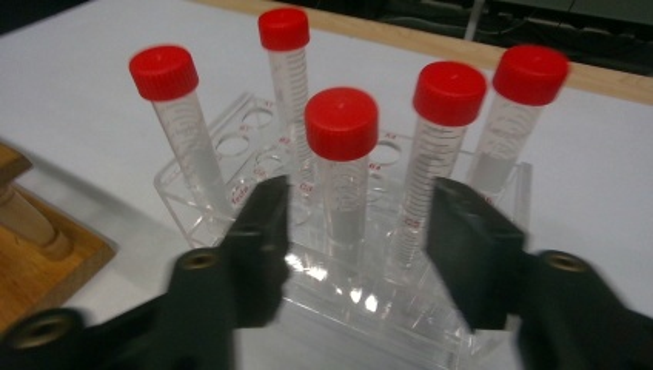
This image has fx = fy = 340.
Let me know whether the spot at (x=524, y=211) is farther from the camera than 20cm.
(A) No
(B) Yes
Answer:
A
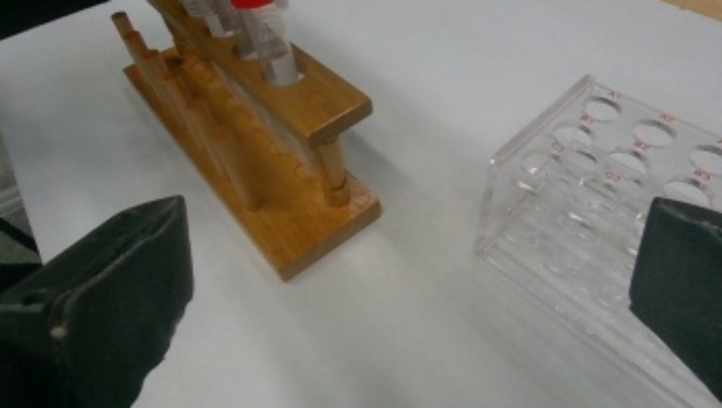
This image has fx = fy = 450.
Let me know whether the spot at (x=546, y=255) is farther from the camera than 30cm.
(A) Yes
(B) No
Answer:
B
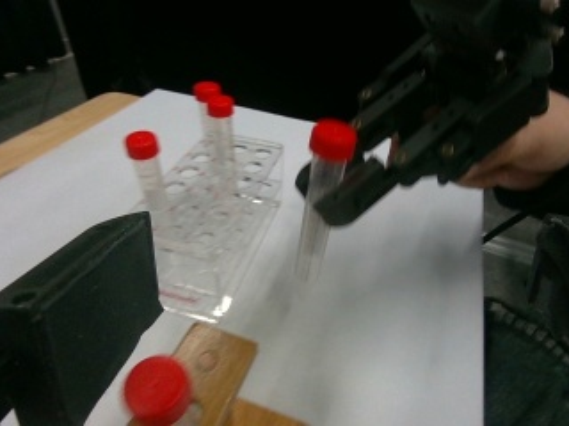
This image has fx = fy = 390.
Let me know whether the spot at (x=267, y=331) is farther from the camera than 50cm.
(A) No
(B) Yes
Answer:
A
